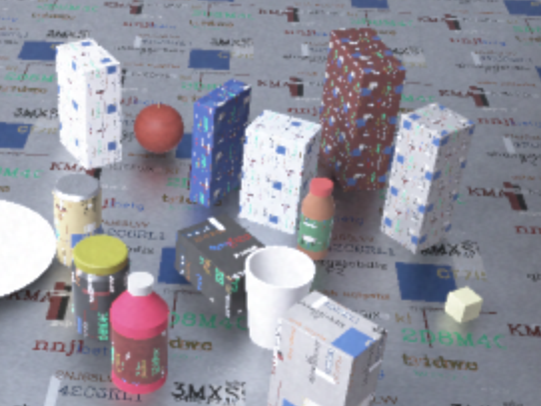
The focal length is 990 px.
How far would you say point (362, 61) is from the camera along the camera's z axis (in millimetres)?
1517

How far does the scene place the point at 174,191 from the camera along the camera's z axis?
1.563 m

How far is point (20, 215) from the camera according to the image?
1.447 metres

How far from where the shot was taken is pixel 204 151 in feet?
4.865

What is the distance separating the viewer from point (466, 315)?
1.346 meters

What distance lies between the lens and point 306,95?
1865mm

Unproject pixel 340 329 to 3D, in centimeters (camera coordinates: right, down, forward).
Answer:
(7.4, 13.4, 107.0)

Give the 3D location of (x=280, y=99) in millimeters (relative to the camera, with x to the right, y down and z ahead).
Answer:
(17, -189, 1845)

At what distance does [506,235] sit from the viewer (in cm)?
153.5

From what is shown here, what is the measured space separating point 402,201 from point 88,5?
0.993m

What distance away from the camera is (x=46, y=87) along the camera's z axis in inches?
71.71

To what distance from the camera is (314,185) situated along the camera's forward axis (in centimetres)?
139.2

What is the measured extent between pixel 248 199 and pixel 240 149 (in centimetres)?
9.9

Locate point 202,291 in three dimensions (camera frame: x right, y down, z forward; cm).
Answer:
(-9.2, 12.0, 135.2)
